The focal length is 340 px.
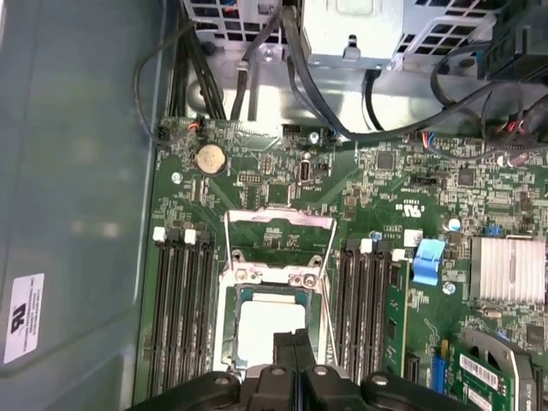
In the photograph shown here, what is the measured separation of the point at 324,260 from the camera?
23.3 cm

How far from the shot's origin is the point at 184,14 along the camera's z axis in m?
0.235

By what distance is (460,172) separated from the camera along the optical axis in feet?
0.784

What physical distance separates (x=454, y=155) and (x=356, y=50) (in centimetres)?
12.4

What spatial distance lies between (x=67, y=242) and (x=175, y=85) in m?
0.156

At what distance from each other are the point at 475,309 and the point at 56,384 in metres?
0.249

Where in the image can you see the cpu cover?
(278, 216)

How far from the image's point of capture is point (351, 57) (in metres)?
0.165

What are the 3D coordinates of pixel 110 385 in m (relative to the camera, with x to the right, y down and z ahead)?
(-0.099, 0.108, 0.206)

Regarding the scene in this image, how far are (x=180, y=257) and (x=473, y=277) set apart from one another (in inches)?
7.89

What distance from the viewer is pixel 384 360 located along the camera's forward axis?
224mm

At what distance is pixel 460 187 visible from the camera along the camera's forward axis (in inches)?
9.41

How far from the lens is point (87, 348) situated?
17.1cm

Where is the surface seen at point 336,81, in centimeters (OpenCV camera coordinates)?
(5.0, -9.7, 25.9)

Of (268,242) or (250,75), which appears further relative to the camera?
(250,75)

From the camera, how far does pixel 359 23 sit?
163mm

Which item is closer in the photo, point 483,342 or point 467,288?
point 483,342

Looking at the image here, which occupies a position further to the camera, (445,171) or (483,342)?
(445,171)
